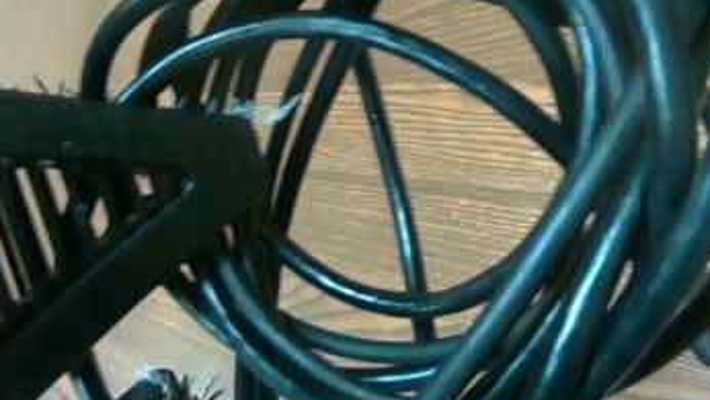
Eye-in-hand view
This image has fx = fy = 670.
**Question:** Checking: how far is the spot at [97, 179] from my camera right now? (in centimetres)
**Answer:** 11.1 centimetres

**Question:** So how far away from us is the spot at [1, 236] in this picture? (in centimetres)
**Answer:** 10.4 centimetres

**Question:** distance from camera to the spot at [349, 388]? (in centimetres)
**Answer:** 11.6 centimetres

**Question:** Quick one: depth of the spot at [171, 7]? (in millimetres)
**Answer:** 112 millimetres

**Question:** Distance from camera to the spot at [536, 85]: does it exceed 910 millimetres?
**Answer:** no

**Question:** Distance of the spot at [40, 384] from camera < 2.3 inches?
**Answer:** no

